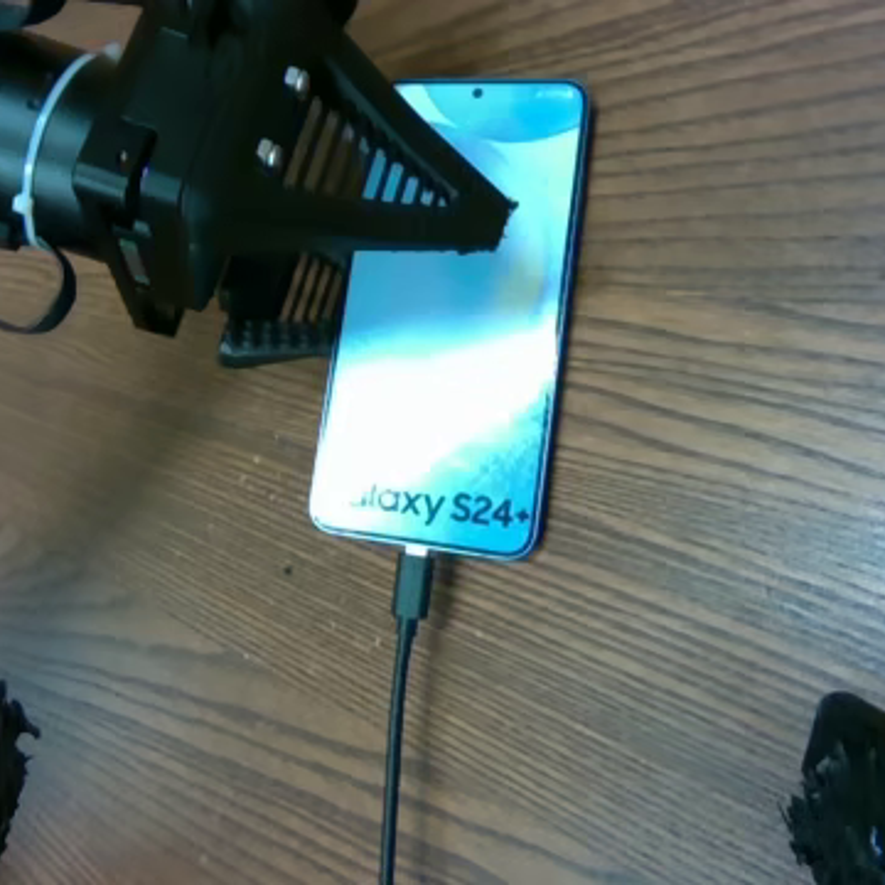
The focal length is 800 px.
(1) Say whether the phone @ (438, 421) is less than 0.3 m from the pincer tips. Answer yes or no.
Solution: yes
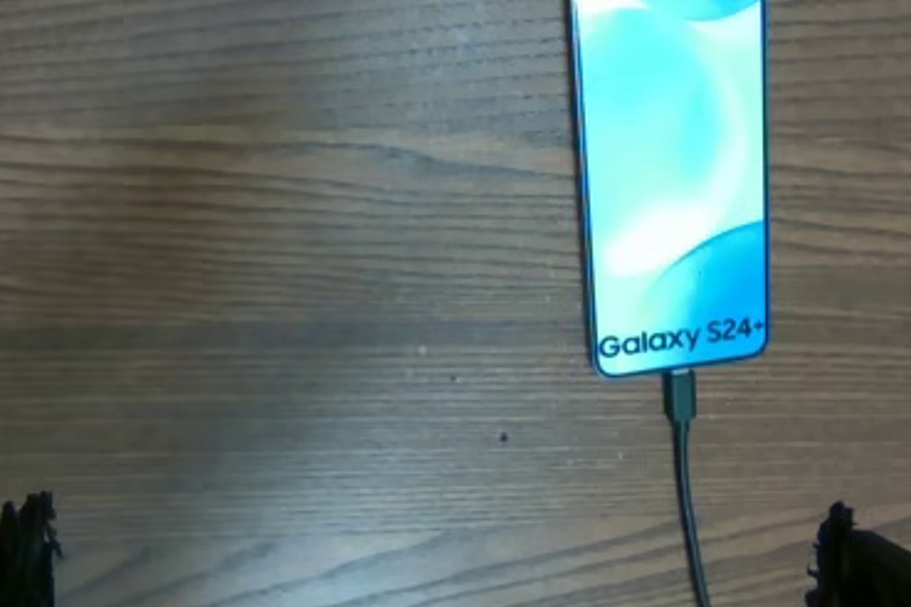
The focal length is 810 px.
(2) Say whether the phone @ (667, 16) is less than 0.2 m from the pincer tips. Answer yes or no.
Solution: no
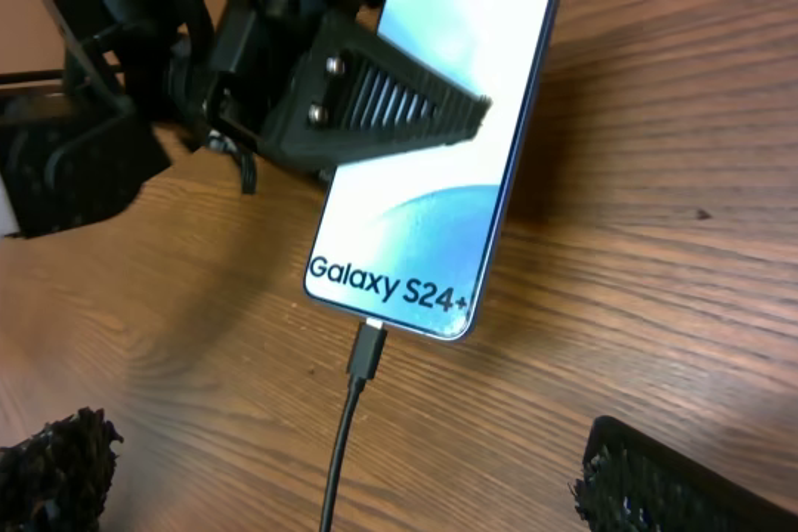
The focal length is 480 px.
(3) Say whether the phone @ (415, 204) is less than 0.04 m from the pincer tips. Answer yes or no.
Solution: no
